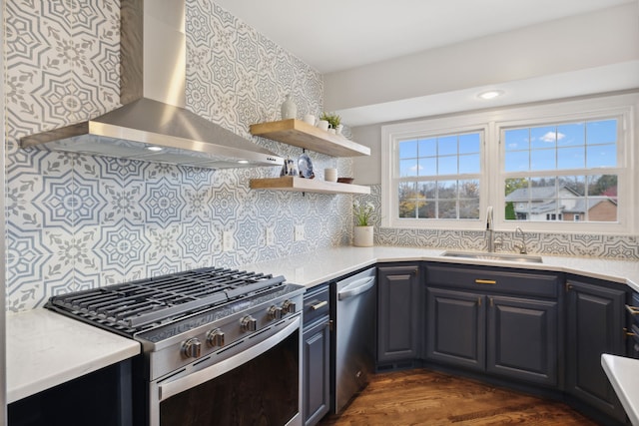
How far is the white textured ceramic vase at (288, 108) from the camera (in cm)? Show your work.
Edges: (288, 93), (290, 119)
True size ~ 17.8 cm
Size in pixels = sqrt((290 - 288)**2 + (119 - 93)**2) = 26 px
Focal length ~ 350 px
Depth = focal length * true size / size in pixels = 350 * 17.8 / 26 = 239.6 cm
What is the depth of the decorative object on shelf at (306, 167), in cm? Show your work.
Edges: (302, 153), (308, 178)
True size ~ 19.9 cm
Size in pixels = sqrt((308 - 302)**2 + (178 - 153)**2) = 26 px
Depth = focal length * true size / size in pixels = 350 * 19.9 / 26 = 267.9 cm
